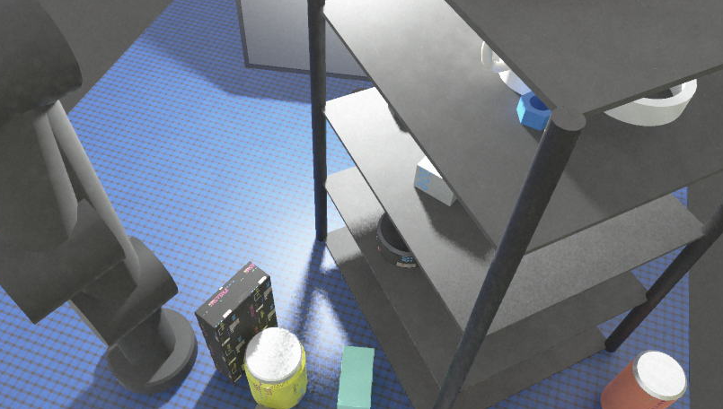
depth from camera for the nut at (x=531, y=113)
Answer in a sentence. I'd say 53 cm.
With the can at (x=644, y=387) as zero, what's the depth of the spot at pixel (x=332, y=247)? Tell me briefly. Roughly 25 cm.
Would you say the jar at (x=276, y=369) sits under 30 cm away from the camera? No.
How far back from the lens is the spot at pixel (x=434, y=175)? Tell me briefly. Looks like 65 cm.
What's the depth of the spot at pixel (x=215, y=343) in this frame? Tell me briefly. 75 cm or so.
